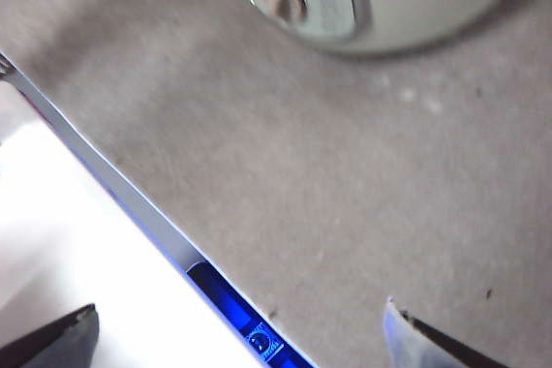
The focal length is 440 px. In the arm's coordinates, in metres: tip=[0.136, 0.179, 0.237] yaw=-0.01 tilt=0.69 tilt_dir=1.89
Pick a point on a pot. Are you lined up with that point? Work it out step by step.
Pot: pixel (368, 19)
Where the gripper would land if it went straight down: (320, 340)
Error right in the picture ≈ 0.049 m
Error up in the picture ≈ 0.224 m
Picture right, in the arm's axes = (cos(yaw), sin(yaw)) = (cos(-0.01), sin(-0.01)) = (1.000, -0.010)
Picture up, in the arm's axes = (-sin(yaw), cos(yaw)) = (0.010, 1.000)
Move = error right · picture right + error up · picture up = 0.049 · (1.000, -0.010) + 0.224 · (0.010, 1.000) = (0.051, 0.224) m
New position = tip + move = (0.136, 0.179) + (0.051, 0.224) = (0.187, 0.403) m
Length of the move = √(0.051² + 0.224²) = 0.230 m
Lined up (within 0.02 m)? 0.230 ≥ 0.02, so no
